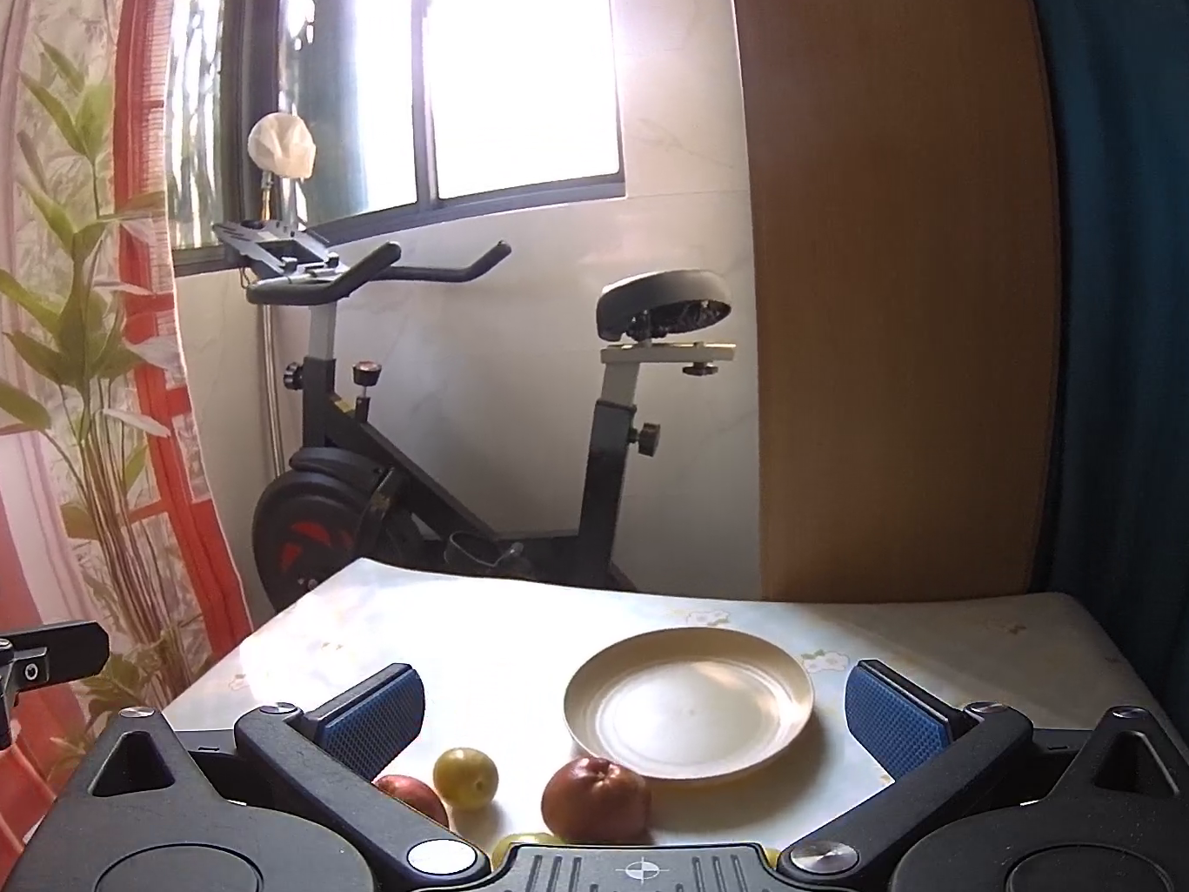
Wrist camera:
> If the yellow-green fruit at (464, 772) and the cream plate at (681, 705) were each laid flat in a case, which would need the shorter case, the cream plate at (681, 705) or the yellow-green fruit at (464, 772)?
The yellow-green fruit
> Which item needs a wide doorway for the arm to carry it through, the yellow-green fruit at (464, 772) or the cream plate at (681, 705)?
The cream plate
